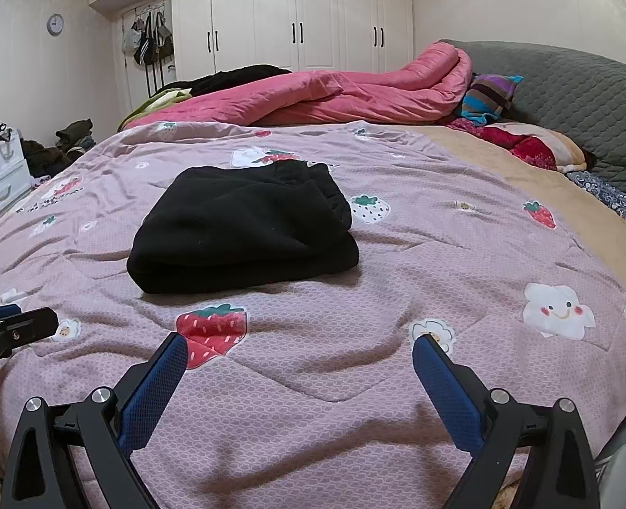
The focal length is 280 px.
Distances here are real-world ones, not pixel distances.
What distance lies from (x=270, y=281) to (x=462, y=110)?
135.5 cm

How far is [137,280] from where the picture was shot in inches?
8.23

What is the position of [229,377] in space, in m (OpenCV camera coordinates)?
(-0.049, 0.074, 0.150)

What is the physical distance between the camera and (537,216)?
1.104ft

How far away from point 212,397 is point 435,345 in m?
0.124

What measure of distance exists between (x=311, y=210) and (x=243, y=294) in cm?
8.6

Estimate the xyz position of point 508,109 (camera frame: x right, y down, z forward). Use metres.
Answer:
(0.931, -0.682, 0.939)

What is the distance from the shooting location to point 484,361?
0.136m

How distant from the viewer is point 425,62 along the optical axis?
1.138 metres

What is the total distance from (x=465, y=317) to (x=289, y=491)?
160mm

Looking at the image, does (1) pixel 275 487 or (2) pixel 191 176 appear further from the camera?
(2) pixel 191 176

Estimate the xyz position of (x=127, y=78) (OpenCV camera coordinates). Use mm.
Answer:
(-2229, -2180, 2326)

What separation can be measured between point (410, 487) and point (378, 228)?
258mm

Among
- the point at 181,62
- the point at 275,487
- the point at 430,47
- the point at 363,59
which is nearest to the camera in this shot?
the point at 275,487

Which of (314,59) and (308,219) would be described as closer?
(308,219)

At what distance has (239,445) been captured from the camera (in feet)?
0.386

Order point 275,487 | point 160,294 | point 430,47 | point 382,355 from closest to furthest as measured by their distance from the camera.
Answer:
1. point 275,487
2. point 382,355
3. point 160,294
4. point 430,47

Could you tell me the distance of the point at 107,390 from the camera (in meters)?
0.059

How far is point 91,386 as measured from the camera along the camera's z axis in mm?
133

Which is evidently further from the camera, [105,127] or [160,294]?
[105,127]

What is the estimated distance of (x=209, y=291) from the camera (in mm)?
222

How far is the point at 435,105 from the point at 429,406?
1.302m

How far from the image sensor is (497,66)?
1.008 metres
